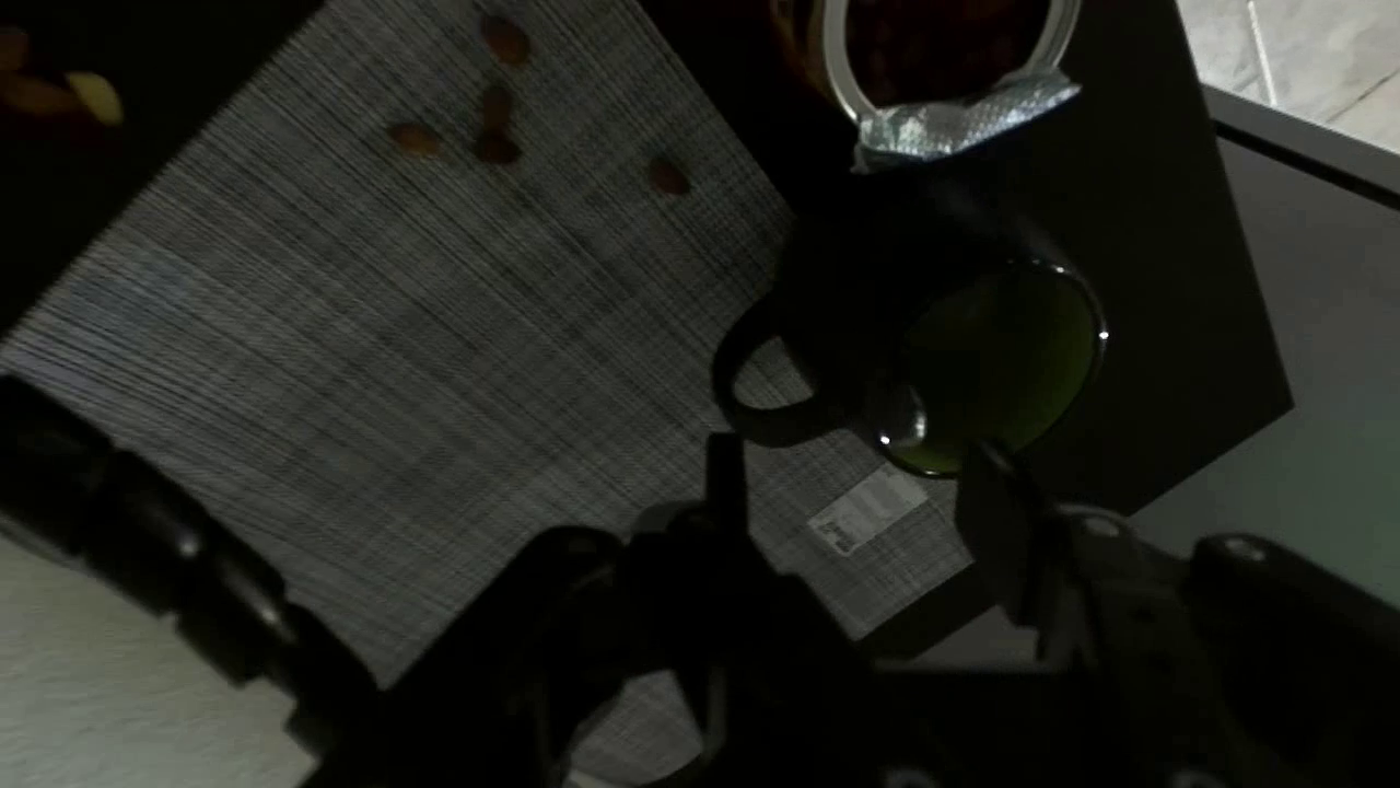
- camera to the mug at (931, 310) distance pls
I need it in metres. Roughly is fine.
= 0.25
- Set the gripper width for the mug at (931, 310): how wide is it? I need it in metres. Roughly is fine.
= 0.12
